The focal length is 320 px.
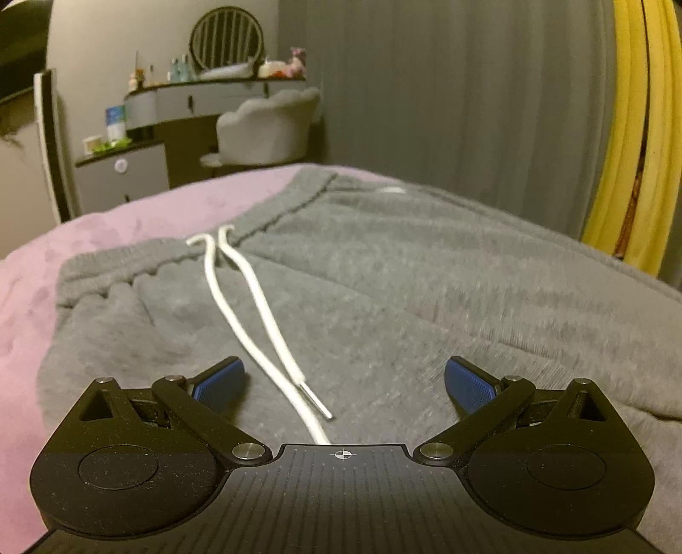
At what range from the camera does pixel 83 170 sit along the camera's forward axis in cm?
91.4

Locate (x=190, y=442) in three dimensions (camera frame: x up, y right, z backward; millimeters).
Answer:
(-36, -36, -60)

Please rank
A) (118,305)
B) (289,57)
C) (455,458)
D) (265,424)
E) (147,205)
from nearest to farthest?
1. (455,458)
2. (265,424)
3. (118,305)
4. (147,205)
5. (289,57)

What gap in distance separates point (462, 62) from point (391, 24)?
1.302 feet

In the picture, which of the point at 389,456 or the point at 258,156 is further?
the point at 258,156

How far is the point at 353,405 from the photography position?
0.470ft

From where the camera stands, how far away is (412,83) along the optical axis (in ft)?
3.76

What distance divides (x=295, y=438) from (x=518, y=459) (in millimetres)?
97

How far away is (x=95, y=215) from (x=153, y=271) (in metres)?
0.27

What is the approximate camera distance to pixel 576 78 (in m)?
0.69

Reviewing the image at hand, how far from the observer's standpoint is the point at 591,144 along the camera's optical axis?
76.8 centimetres

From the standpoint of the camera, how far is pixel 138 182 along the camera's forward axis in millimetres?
1129

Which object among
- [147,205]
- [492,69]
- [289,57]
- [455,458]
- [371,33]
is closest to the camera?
[455,458]

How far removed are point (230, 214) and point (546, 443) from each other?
1.180 feet

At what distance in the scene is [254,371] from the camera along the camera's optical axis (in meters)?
0.16

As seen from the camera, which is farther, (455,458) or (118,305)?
(118,305)

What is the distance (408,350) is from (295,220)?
0.591 feet

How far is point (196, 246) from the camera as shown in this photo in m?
0.23

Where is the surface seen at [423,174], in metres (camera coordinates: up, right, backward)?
(0.485, 0.340, -1.307)

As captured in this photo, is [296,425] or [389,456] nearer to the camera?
[389,456]

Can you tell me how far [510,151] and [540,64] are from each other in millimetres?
377

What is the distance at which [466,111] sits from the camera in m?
1.05

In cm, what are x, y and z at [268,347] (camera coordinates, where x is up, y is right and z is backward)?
(-3.4, -4.3, -16.9)
